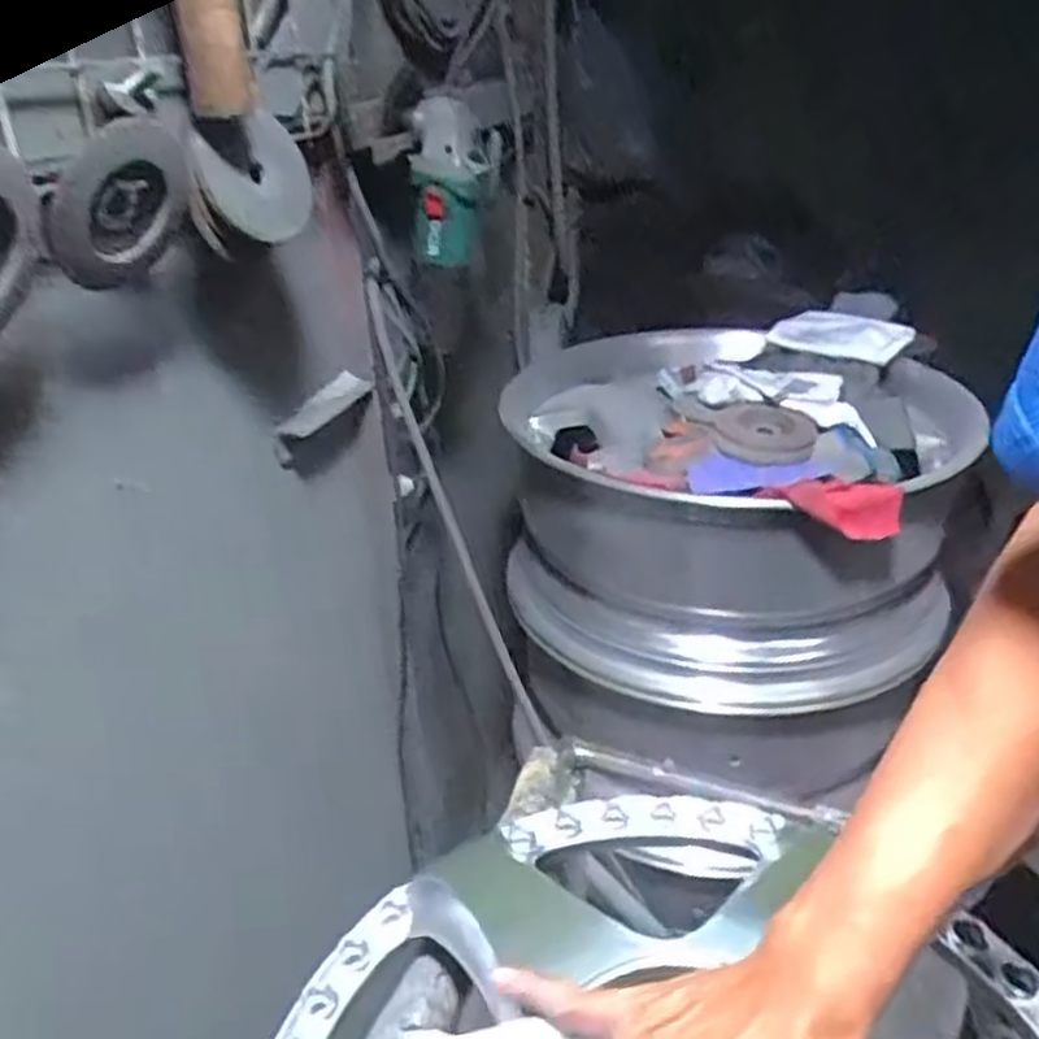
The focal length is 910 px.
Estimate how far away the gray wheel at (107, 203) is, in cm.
48.8
